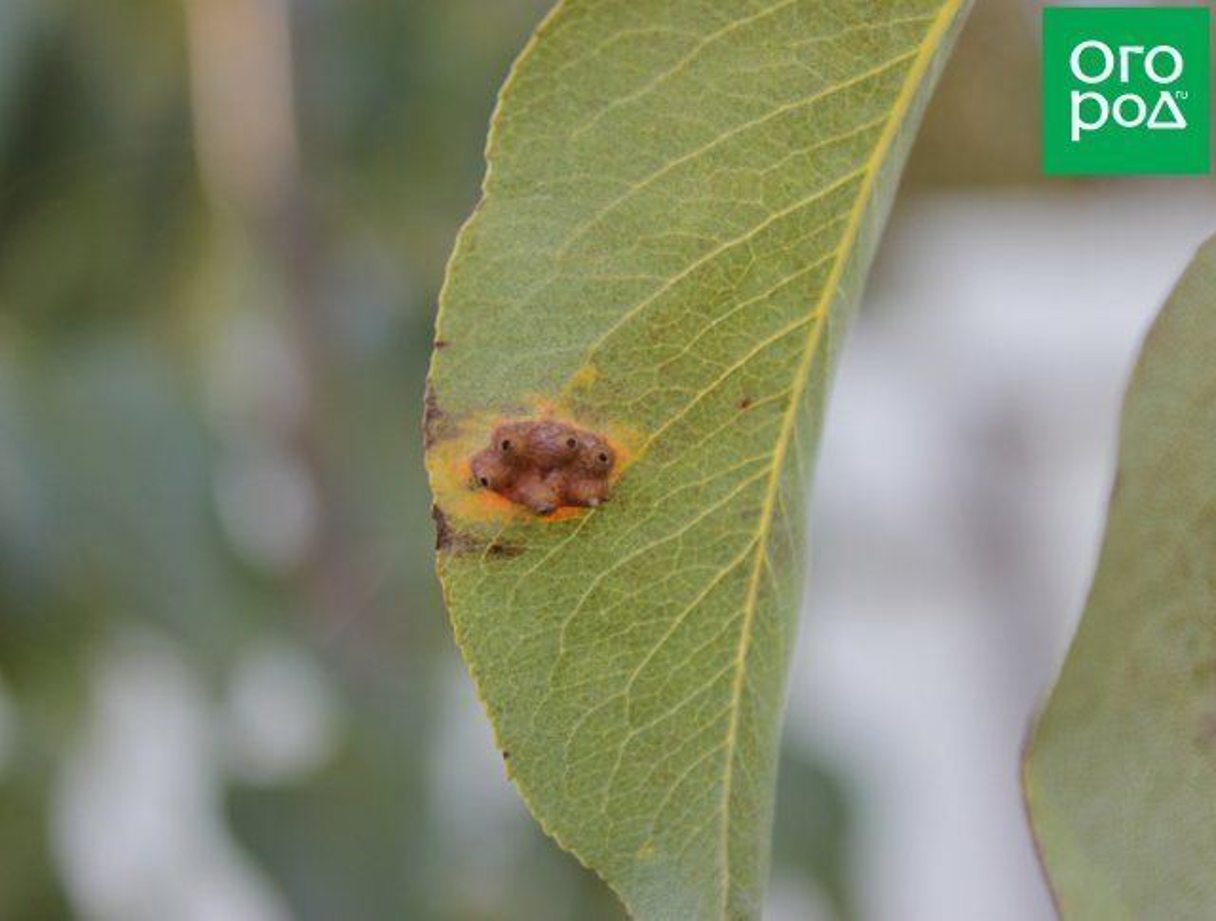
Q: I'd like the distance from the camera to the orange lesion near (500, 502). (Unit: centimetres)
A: 16.2 cm
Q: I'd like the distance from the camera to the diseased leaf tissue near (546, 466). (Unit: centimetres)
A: 15.5 cm
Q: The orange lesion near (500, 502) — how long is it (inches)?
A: 0.5 in
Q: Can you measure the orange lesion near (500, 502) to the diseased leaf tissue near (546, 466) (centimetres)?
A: 0.8 cm
